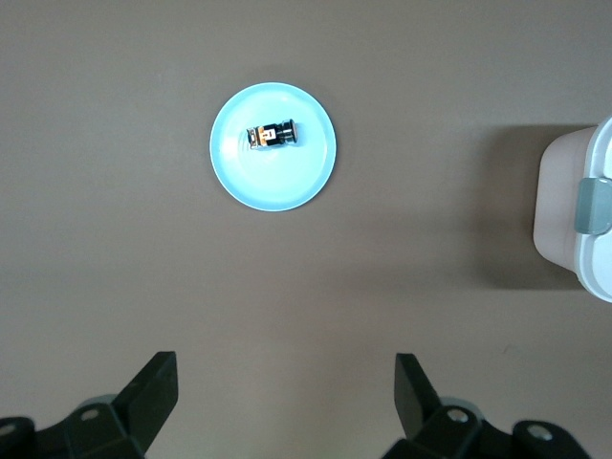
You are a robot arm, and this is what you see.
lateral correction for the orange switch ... left
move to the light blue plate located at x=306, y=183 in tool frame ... right 0.6cm / up 10.3cm / forward 41.3cm
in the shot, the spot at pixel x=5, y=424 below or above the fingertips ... below
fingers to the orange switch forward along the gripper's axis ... 37.3cm
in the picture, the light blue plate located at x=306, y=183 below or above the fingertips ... above
